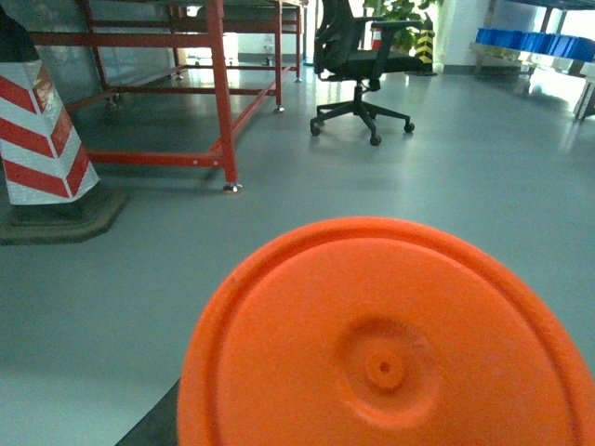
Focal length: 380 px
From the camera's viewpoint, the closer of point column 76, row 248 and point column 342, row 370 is point column 342, row 370.
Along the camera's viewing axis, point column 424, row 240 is 8 cm out.
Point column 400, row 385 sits 7 cm from the camera.
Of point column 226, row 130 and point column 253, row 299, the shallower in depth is point column 253, row 299.
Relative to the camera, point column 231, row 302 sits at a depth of 8 cm.
